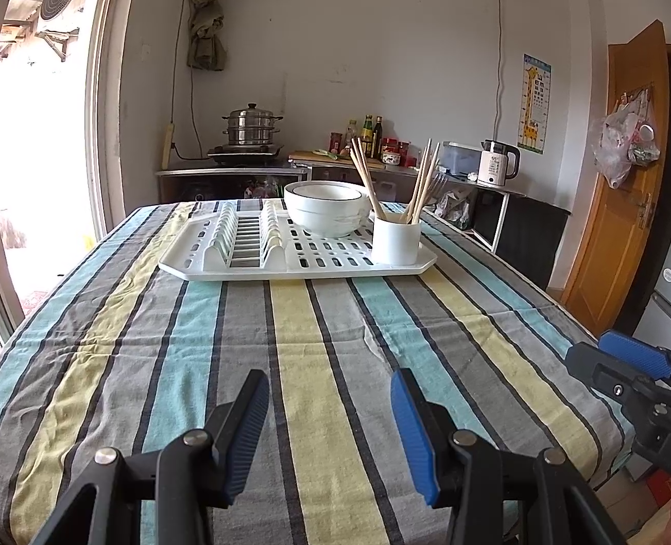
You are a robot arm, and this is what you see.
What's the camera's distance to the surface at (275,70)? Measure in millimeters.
~1540 mm
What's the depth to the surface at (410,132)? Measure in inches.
~66.9 in
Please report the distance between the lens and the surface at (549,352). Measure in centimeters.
~29.5 cm
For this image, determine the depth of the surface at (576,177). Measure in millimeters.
~1603 mm
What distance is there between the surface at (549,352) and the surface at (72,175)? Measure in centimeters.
~161.5 cm
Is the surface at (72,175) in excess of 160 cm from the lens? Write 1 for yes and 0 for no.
0
